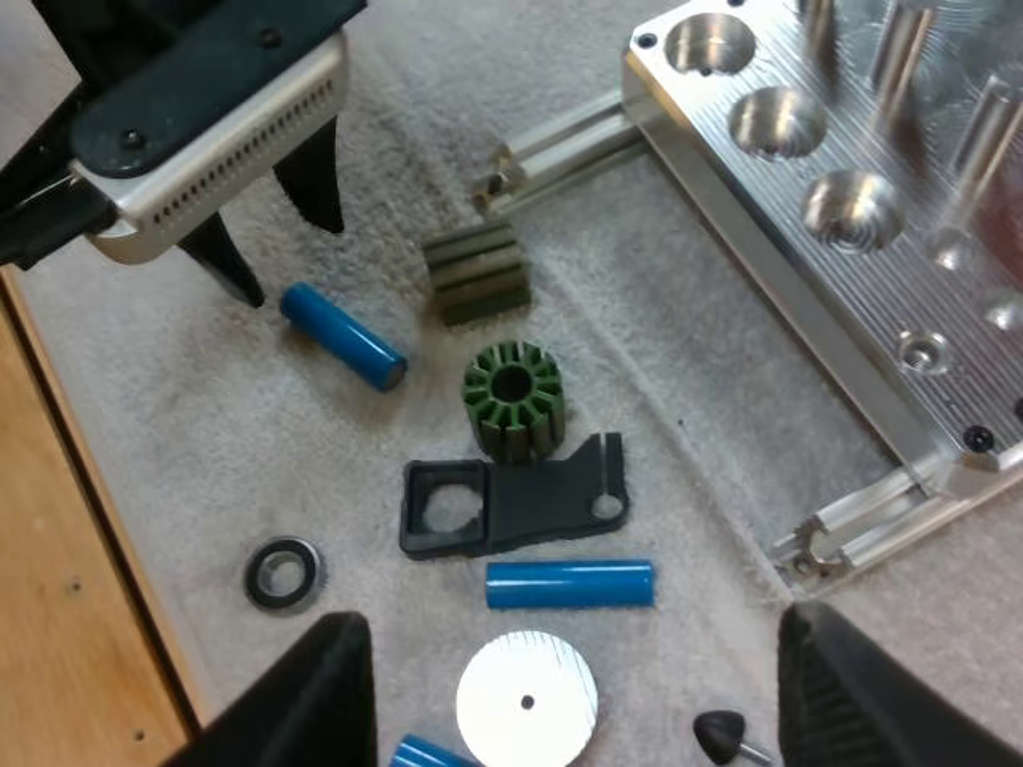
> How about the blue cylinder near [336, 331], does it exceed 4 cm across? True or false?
False
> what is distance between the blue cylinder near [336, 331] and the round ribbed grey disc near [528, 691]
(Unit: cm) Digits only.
17.5
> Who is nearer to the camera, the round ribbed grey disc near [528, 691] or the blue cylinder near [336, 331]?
round ribbed grey disc
